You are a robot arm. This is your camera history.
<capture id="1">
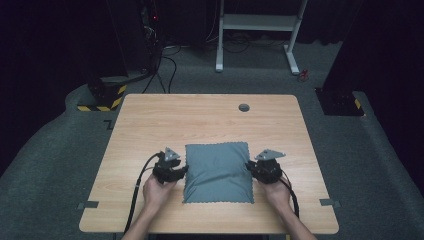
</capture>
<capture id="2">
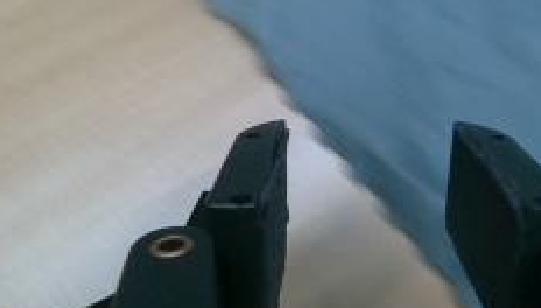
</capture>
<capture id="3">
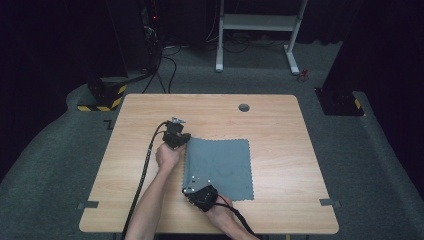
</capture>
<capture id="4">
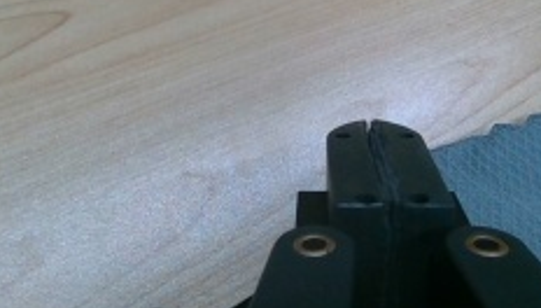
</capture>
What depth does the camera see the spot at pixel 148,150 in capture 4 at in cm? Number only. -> 13.2
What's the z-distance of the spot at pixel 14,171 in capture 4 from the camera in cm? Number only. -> 12.9
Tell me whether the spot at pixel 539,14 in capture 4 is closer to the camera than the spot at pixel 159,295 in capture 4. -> No.
